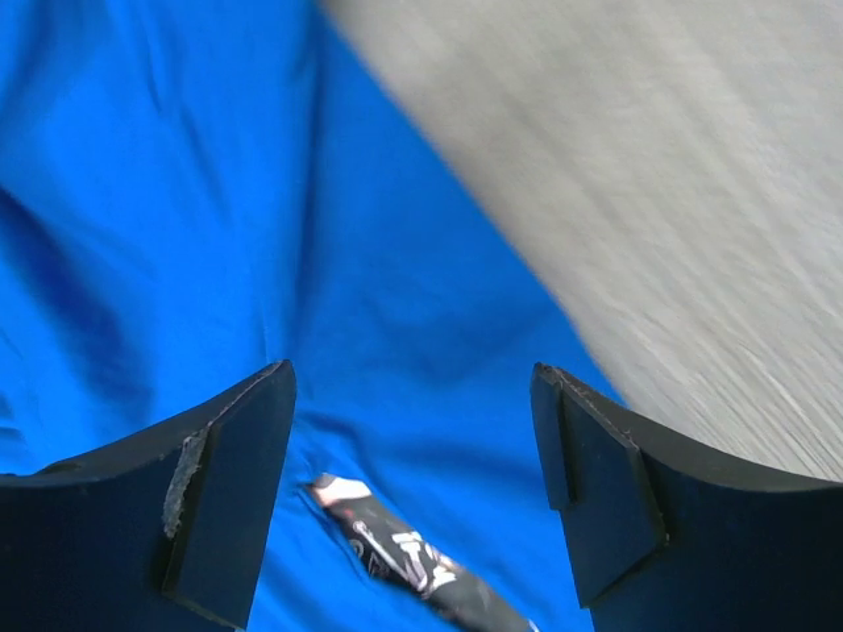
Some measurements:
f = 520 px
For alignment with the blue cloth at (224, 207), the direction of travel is left.
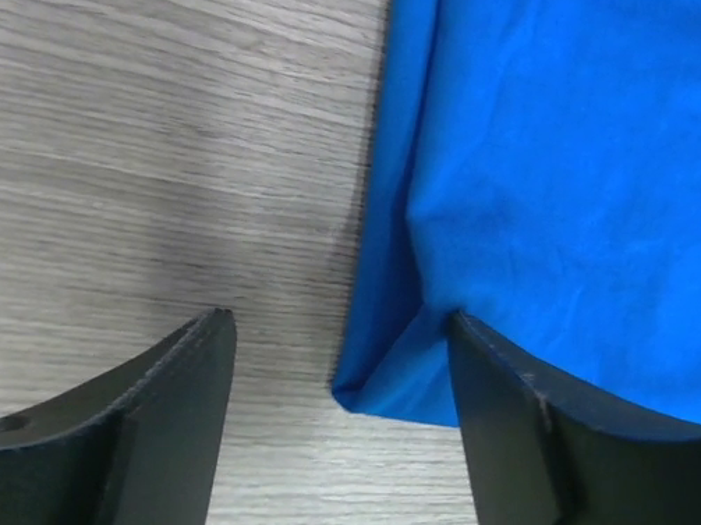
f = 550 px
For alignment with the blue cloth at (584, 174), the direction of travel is right.
